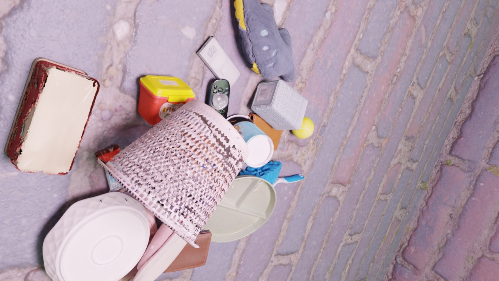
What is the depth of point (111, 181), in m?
0.678
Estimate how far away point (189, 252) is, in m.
0.885
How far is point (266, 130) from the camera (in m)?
0.948
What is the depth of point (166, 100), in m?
0.645
